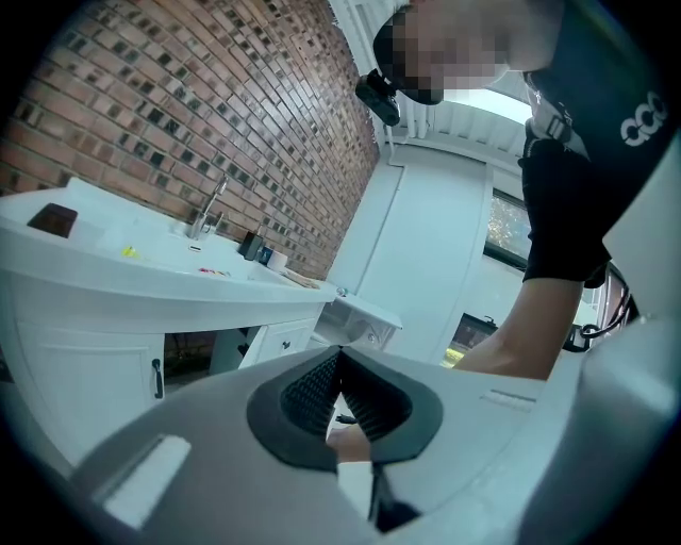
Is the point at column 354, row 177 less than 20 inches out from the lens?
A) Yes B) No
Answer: B) No
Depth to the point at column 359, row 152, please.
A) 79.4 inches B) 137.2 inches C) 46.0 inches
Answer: C) 46.0 inches
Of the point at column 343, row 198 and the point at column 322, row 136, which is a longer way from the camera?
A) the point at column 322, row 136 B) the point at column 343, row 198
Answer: B) the point at column 343, row 198
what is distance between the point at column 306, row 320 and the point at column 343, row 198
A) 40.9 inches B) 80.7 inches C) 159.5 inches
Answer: A) 40.9 inches
